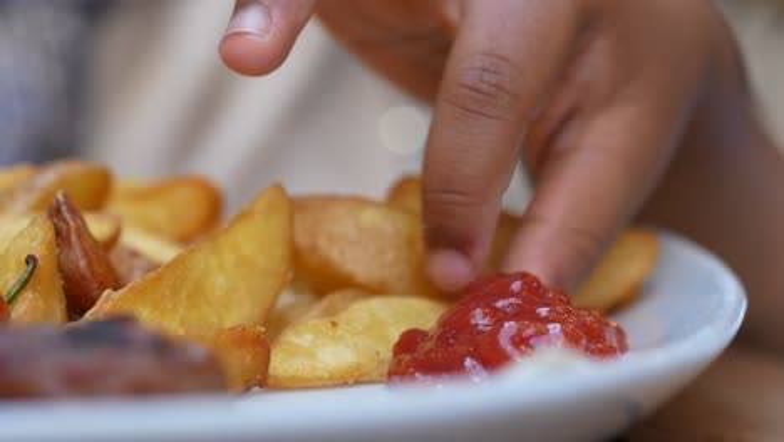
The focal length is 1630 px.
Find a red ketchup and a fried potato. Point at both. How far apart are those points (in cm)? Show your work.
Red ketchup: pixel (501, 330), depth ≈ 29.9 cm
Fried potato: pixel (216, 275), depth ≈ 31.8 cm
Offset in the image plane ≈ 5.5 cm
Depth offset = 31.8 - 29.9 = 1.9 cm
Straight-line distance = sqrt(offset in the image plane^2 + depth offset^2) = sqrt(5.5^2 + 1.9^2) = 5.8 cm
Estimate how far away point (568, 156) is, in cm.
38.7
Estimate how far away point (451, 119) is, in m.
0.345
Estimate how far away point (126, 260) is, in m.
0.347
